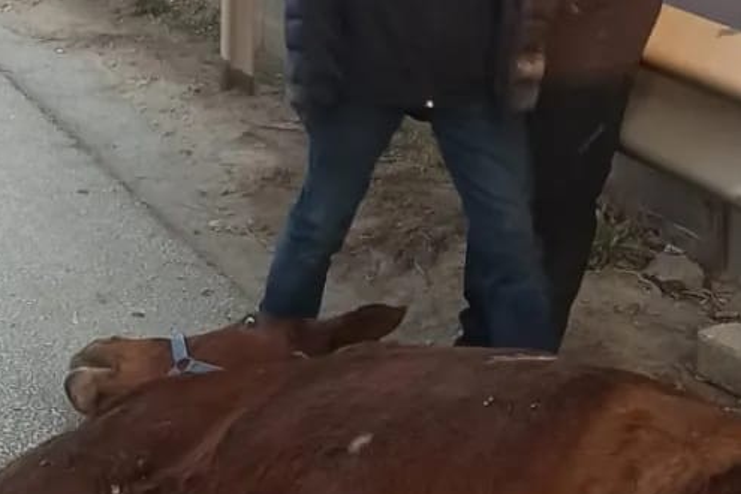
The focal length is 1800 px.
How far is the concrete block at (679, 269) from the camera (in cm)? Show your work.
Endpoints: (644, 273), (705, 273)
Actual size: about 18.3 cm
Size in pixels = 705 - 644 = 61 px
Depth = focal length * actual size / size in pixels = 1800 * 18.3 / 61 = 540.0 cm
